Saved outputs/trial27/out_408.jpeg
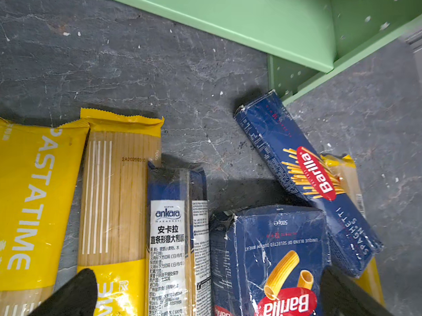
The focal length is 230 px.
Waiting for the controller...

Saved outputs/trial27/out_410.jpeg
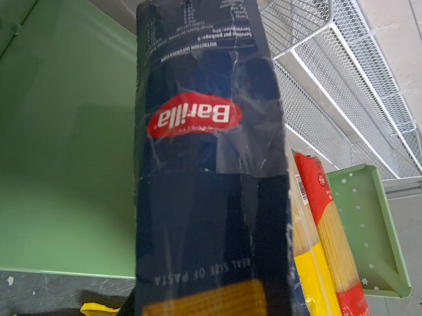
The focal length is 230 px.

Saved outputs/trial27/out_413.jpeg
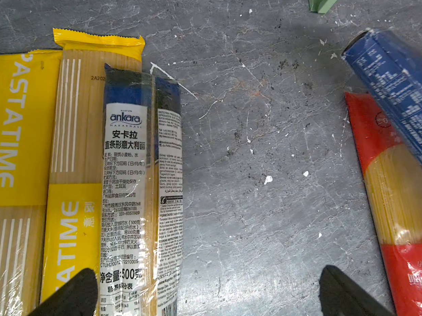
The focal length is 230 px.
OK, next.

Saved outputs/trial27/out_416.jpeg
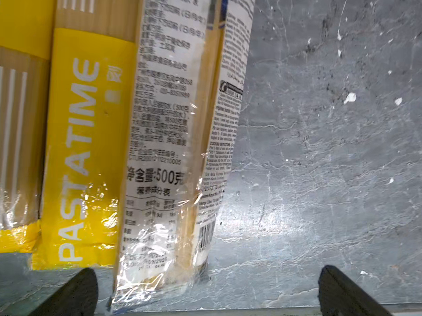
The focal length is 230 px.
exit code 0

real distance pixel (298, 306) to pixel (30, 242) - 236 millimetres
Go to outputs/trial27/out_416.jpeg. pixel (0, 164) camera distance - 140 millimetres
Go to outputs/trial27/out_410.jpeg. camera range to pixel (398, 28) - 362 millimetres
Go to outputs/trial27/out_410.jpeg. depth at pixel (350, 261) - 338 millimetres
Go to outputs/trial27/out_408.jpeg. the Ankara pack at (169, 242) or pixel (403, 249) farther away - pixel (403, 249)
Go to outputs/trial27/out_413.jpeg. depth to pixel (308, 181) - 290 millimetres
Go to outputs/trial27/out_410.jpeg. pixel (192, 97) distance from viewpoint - 72 millimetres
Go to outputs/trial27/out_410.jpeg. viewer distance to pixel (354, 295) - 318 millimetres
